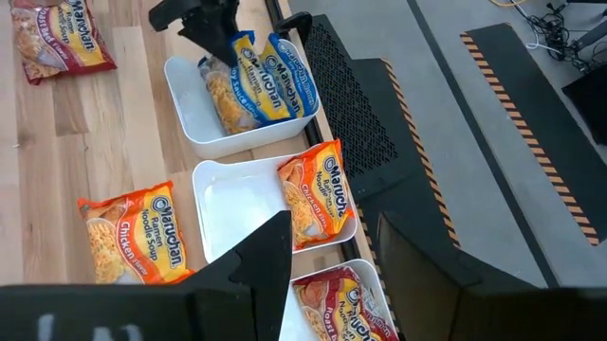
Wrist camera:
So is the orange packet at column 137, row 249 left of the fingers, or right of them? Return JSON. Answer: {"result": "left"}
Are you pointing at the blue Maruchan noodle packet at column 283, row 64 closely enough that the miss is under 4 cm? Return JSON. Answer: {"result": false}
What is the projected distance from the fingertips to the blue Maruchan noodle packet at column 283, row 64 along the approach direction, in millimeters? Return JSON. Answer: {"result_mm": 373}
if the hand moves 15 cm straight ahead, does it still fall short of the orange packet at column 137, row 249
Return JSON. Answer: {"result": true}
